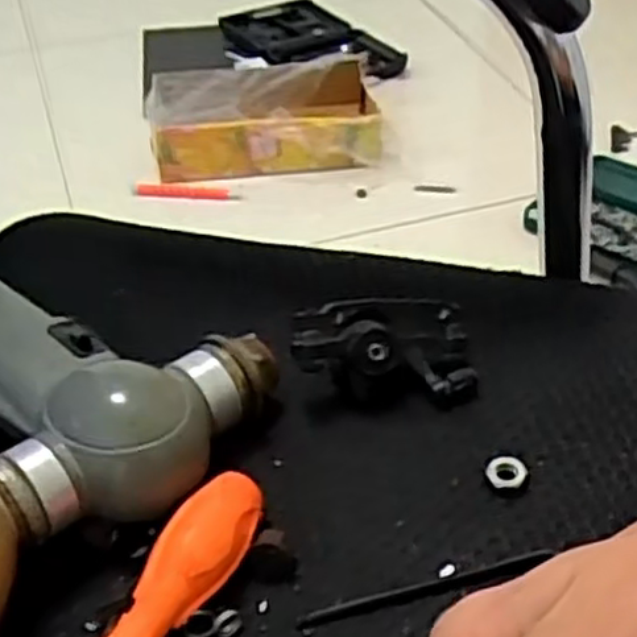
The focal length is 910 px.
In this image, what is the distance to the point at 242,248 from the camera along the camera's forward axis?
54.8cm

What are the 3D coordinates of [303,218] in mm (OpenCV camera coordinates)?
(-21, -149, 1380)

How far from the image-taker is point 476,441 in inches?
16.06

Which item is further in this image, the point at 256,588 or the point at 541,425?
the point at 541,425

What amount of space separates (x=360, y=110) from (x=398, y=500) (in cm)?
123.7

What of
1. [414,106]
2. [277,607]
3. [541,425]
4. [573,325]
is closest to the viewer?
[277,607]

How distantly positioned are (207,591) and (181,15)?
1.54m

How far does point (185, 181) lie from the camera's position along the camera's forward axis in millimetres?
1425

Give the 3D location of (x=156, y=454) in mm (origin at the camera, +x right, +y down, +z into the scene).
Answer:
(-64, 54, 361)

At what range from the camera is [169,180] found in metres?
1.42

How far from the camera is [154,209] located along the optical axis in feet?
4.75

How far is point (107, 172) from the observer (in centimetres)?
141.5

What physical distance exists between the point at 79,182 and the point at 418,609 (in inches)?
46.60

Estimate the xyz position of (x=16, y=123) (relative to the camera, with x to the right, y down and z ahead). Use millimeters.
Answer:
(-447, -287, 1393)

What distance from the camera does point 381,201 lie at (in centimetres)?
136.6

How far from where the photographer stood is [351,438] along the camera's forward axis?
42.0cm

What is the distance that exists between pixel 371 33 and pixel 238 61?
0.841ft

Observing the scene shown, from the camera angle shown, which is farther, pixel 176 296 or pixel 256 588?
pixel 176 296

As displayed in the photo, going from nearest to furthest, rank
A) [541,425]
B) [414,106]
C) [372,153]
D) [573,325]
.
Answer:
[541,425] < [573,325] < [372,153] < [414,106]

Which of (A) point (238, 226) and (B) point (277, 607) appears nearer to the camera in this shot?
(B) point (277, 607)

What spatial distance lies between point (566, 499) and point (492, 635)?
0.17 m

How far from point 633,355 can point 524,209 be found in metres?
0.93

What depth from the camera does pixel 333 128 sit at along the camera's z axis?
1379mm
